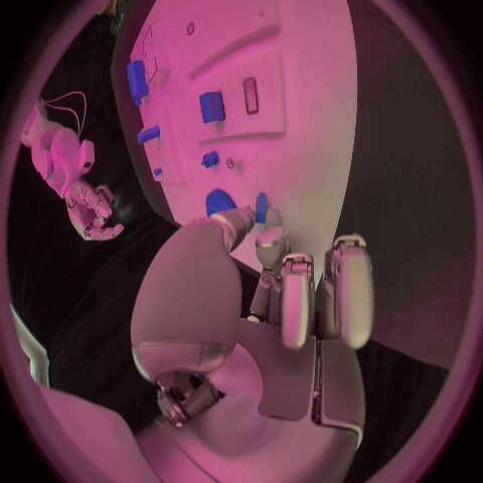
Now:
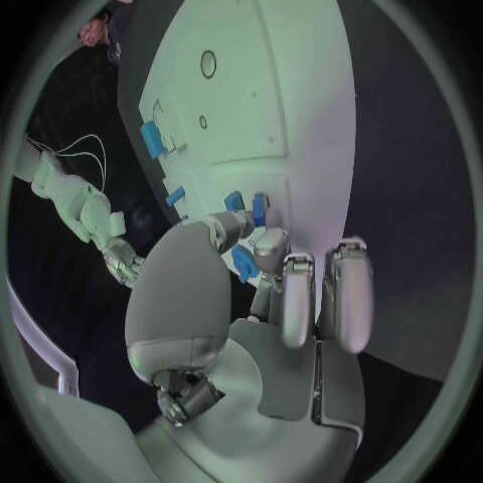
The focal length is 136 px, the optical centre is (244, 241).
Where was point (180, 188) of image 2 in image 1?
[155, 127]
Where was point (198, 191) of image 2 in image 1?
[175, 125]
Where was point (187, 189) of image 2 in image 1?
[164, 132]
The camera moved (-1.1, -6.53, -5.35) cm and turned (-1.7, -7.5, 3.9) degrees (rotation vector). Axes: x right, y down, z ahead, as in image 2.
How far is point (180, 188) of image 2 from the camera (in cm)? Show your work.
In image 1: (155, 127)
Lens distortion: too large to triangulate
Depth ≈ 23.4 cm
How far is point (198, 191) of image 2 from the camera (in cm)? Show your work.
In image 1: (175, 125)
Lens distortion: too large to triangulate
Depth ≈ 21.9 cm
